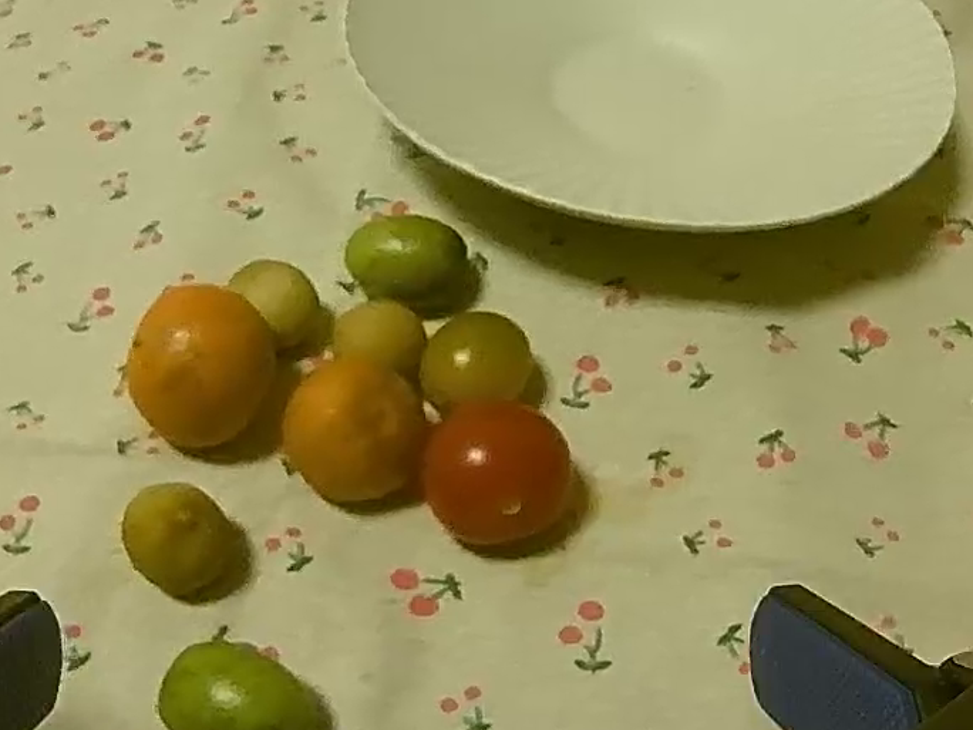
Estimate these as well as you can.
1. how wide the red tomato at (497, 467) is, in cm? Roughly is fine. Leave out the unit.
4
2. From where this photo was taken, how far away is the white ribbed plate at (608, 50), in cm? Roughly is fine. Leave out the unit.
39
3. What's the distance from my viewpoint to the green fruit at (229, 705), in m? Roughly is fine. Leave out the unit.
0.22
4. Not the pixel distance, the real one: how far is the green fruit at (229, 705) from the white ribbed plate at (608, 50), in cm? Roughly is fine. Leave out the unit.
28
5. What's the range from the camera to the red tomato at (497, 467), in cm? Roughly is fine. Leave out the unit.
25
